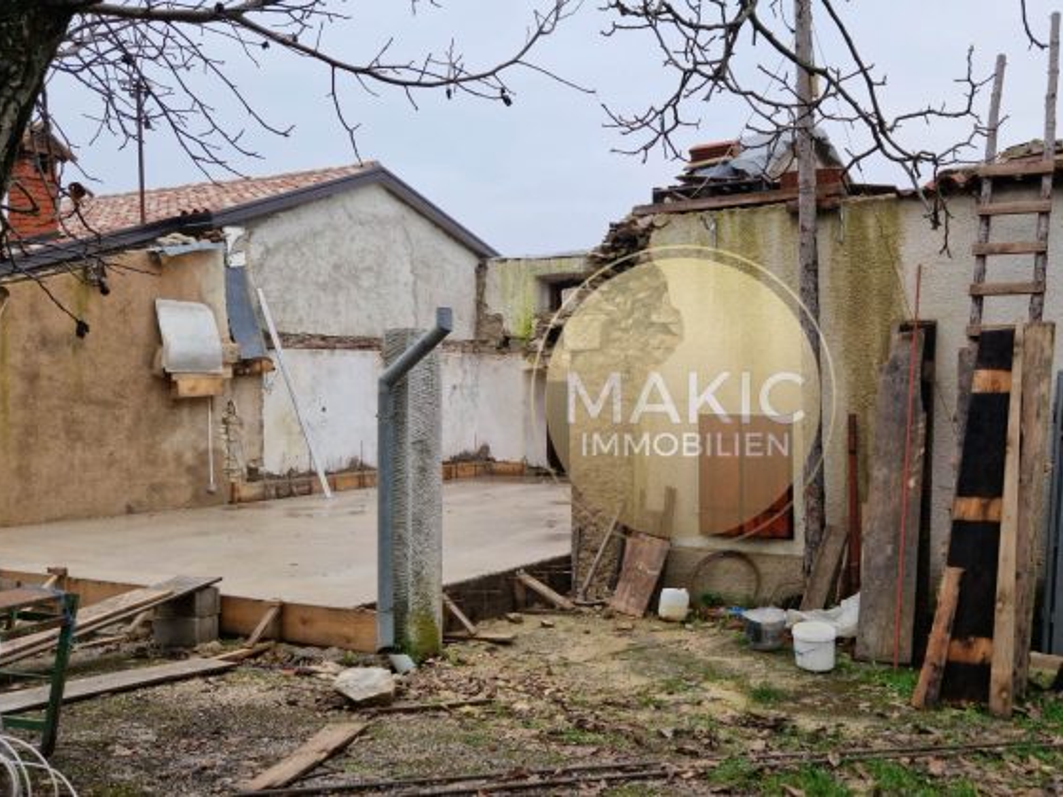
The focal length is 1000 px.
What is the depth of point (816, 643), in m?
6.195
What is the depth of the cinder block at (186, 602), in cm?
634.8
